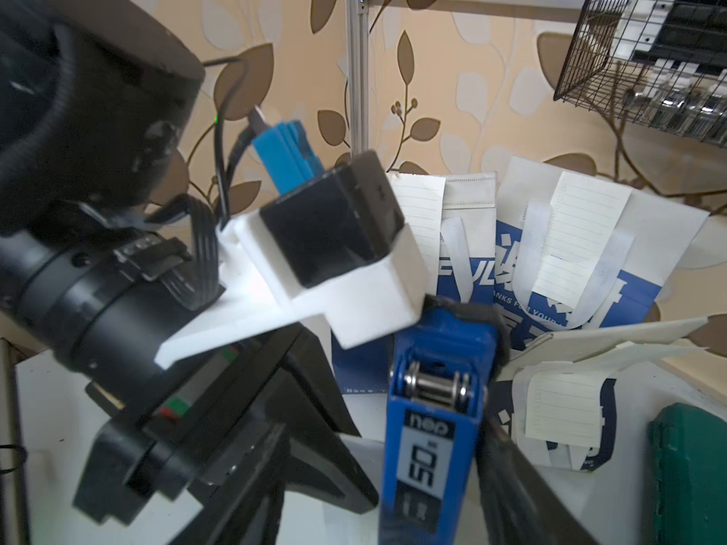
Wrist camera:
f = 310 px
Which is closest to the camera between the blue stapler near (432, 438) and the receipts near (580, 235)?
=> The closer one is the blue stapler.
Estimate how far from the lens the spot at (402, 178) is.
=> Approximately 33.0 cm.
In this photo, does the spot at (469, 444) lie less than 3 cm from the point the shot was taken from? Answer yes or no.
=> no
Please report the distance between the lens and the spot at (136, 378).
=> 11.2 cm or so.
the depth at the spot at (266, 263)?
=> The camera is 8.9 cm from the spot at (266, 263).
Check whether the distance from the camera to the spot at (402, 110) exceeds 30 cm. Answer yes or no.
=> yes
